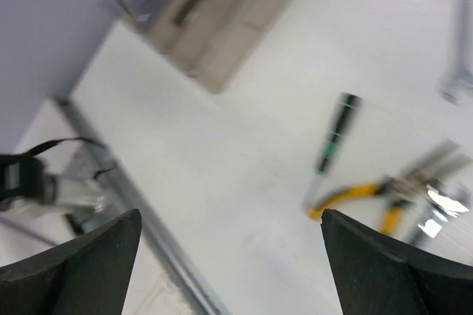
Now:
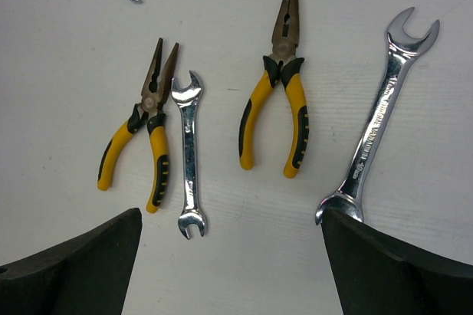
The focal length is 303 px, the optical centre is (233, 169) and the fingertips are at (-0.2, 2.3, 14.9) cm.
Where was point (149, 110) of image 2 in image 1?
[399, 190]
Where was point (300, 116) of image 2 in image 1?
out of view
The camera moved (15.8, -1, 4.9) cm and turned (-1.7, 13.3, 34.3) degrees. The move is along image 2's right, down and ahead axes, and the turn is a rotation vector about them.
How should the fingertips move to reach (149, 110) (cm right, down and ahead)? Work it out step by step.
Match in image 1: (399, 190)
Lens distortion: small
Corrected for the turn = (399, 190) rotated by (1.7, -13.3, -34.3) degrees = (303, 111)
Shift in x = 303 − 149 = 154 px
Pixels from centre = 303 − 233 = 70 px
Depth = (focal length × move right − pixels from centre × move ahead) ÷ shift = (303 × 15.8 − 70 × 4.9) ÷ 154 = (4787.4 − 343) ÷ 154 = 4444.4 ÷ 154 = 28.9 cm
Right of the camera = (x − centre x) × depth ÷ focal length = (149 − 233) × 28.9 ÷ 303 = -8.0 cm
Down from the camera = (y − centre y) × depth ÷ focal length = (110 − 169) × 28.9 ÷ 303 = -5.6 cm
From the fingertips = (right, down, depth) − fingertips = (-8.0, -5.6, 28.9) − (-0.2, 2.3, 14.9) = (-7.8, -7.9, 14.0) cm
Would the fingertips close on that exact spot? no
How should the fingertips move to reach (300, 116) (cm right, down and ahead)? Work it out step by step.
Match in image 1: out of view, so can't triangulate
Depth by eye ≈ 24.0 cm
Right of the camera = (x − centre x) × depth ÷ focal length = (300 − 233) × 24.0 ÷ 303 = 5.3 cm
Down from the camera = (y − centre y) × depth ÷ focal length = (116 − 169) × 24.0 ÷ 303 = -4.2 cm
From the fingertips = (right, down, depth) − fingertips = (5.3, -4.2, 24.0) − (-0.2, 2.3, 14.9) = (5.5, -6.5, 9.1) cm
Would the fingertips close on that exact spot? no
